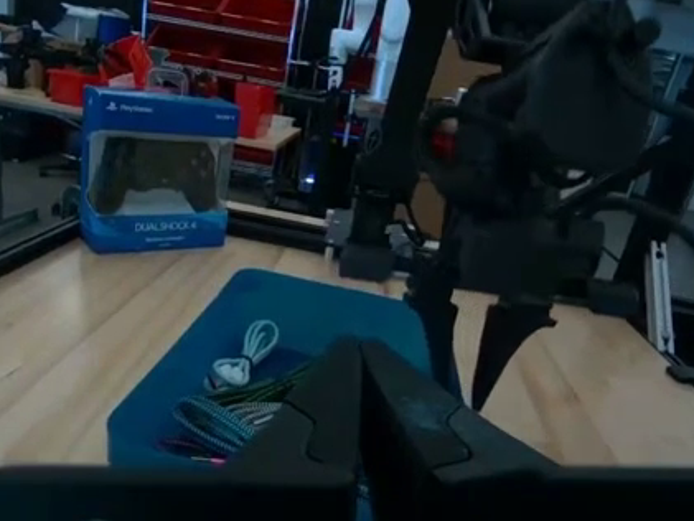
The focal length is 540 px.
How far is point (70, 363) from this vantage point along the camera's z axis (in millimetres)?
393

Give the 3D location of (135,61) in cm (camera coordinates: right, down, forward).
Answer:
(-87.1, -81.9, 216.3)

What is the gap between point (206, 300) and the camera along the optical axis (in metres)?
0.546

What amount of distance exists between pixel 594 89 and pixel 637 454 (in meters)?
0.317

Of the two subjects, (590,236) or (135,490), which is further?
(590,236)

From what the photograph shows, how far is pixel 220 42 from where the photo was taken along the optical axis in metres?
4.202

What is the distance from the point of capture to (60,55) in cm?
240.7

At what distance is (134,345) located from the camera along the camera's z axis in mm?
435

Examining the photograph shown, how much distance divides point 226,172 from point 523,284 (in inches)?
18.99

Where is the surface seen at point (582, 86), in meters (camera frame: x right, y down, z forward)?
(0.110, -0.082, 0.259)

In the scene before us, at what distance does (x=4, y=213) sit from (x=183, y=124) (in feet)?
10.118

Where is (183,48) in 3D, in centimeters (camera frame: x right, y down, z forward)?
(-131.6, -170.1, 424.8)

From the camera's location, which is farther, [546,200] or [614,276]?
[614,276]

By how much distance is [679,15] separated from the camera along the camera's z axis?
4.429 m

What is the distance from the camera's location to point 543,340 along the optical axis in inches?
24.32

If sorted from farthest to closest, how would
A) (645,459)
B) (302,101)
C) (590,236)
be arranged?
(302,101), (645,459), (590,236)

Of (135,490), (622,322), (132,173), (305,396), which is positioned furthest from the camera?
(622,322)

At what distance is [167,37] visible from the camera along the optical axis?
4.256 m

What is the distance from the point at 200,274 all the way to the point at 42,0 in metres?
5.125

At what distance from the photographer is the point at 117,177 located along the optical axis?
1.999 feet

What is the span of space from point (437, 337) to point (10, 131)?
14.961 ft

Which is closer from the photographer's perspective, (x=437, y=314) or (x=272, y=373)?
(x=437, y=314)

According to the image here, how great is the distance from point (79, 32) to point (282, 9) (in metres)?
1.545
